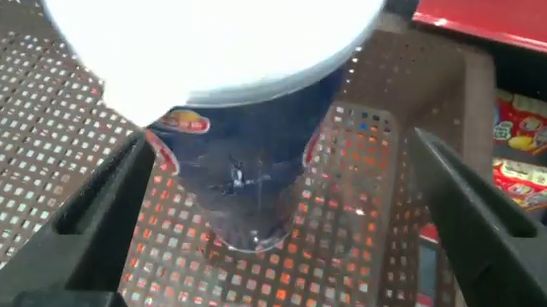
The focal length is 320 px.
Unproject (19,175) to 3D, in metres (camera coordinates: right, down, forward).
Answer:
(-0.225, 0.019, 0.271)

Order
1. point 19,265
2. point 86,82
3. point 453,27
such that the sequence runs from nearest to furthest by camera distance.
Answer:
point 19,265 → point 453,27 → point 86,82

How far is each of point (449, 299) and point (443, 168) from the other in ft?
0.362

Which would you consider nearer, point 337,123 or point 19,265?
point 19,265

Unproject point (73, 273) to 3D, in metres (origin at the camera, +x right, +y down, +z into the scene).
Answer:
(-0.043, 0.026, 0.066)

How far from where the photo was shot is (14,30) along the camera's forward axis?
327mm

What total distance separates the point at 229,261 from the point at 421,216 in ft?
0.462

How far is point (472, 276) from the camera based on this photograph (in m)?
0.088

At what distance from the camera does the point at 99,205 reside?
85mm

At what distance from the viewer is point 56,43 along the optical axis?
318 mm

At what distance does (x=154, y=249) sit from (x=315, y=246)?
0.126m

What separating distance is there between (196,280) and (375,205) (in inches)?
5.96

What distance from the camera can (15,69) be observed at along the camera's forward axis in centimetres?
31.4

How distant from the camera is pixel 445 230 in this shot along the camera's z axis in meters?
0.102

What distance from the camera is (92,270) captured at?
0.243 ft

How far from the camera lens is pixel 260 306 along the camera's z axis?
0.232m

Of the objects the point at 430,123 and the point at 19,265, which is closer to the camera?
the point at 19,265
